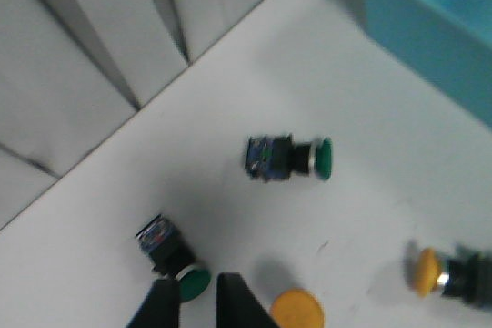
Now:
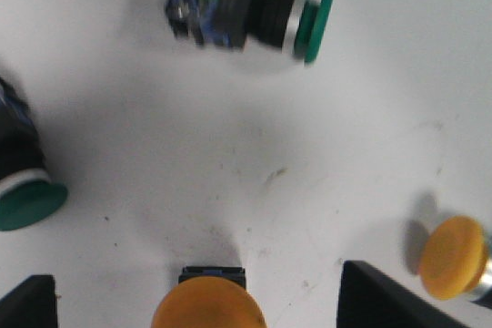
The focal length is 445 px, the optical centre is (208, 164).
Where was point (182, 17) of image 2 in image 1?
[253, 168]
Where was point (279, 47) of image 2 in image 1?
[307, 174]
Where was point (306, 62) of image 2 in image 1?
[325, 179]
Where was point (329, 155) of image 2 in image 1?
[350, 229]
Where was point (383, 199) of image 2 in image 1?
[387, 248]
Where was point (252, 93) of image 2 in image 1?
[299, 202]
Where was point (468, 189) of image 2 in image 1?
[436, 235]
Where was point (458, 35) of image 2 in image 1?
[409, 149]
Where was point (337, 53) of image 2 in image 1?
[343, 172]
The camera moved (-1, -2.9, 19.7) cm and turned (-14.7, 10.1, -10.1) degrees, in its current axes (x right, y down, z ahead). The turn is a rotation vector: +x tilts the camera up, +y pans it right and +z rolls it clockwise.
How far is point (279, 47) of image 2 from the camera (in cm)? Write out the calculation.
Same point in image 1: (307, 174)
Lens distortion: small
Corrected for the turn = (307, 174) rotated by (14.7, -10.1, 10.1) degrees = (235, 70)
Parallax in x = 235 - 279 = -44 px
Pixels from centre = 235 - 208 = 27 px
Depth = (focal length * move right - pixels from centre * move ahead) / parallax = (445 * (-1) - 27 * 19.7) / (-44) = (-445 - 531.9) / (-44) = -976.9 / (-44) = 22.2 cm
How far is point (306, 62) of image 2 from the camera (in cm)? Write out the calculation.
Same point in image 1: (325, 179)
Lens distortion: small
Corrected for the turn = (325, 179) rotated by (14.7, -10.1, 10.1) degrees = (251, 78)
Parallax in x = 251 - 306 = -55 px
Pixels from centre = 251 - 208 = 43 px
Depth = (focal length * move right - pixels from centre * move ahead) / parallax = (445 * (-1) - 43 * 19.7) / (-55) = (-445 - 847.1) / (-55) = -1292.1 / (-55) = 23.5 cm
